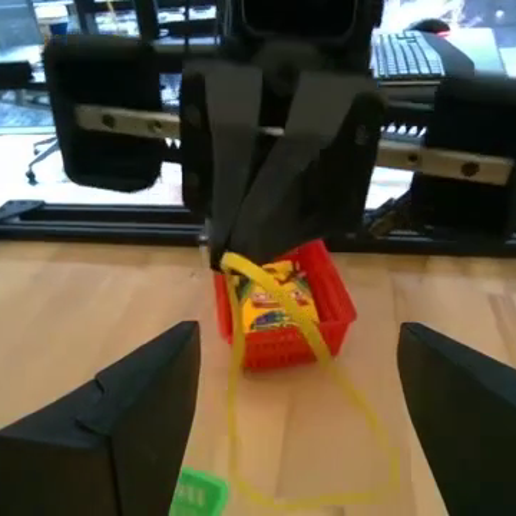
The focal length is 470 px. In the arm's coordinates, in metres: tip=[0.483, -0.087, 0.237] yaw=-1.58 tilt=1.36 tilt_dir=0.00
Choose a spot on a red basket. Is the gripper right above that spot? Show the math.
Red basket: at (330, 293)
Spot straight below the gripper: below the image
Offset right in the image ≈ 0.050 m
Offset up in the image ≈ 0.265 m
Image right, in the arm's axes = (cos(yaw), sin(yaw)) = (cos(-1.58), sin(-1.58)) = (-0.009, -1.000)
Image up, in the arm's axes = (-sin(yaw), cos(yaw)) = (1.000, -0.009)
Move = offset right × image right + offset up × image up = 0.050 × (-0.009, -1.000) + 0.265 × (1.000, -0.009) = (0.265, -0.052) m
Target = tip + move = (0.483, -0.087) + (0.265, -0.052) = (0.748, -0.139) m
Distance to move = √(0.265² + (-0.052)²) = 0.270 m
Lined up (within 0.02 m)? 0.270 ≥ 0.02, so no
